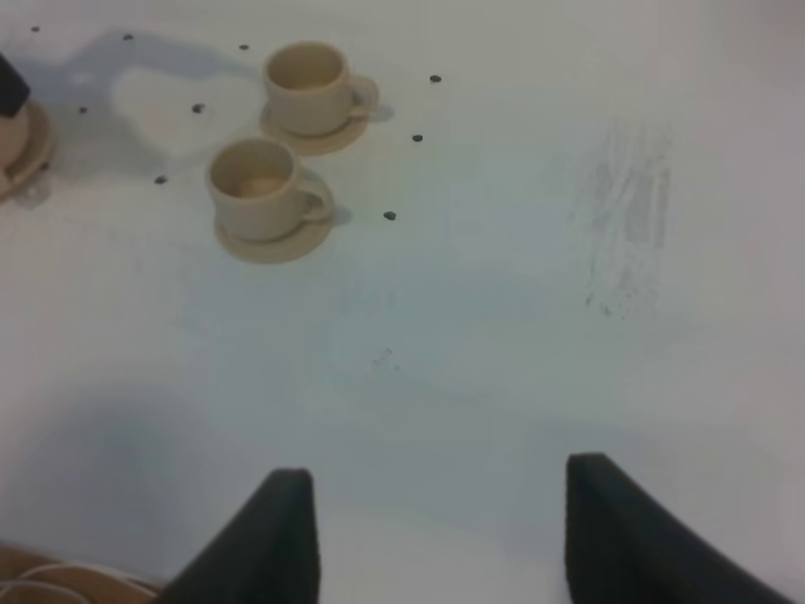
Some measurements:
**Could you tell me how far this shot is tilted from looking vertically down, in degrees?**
37 degrees

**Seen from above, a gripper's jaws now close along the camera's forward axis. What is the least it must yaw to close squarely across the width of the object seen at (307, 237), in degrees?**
4 degrees

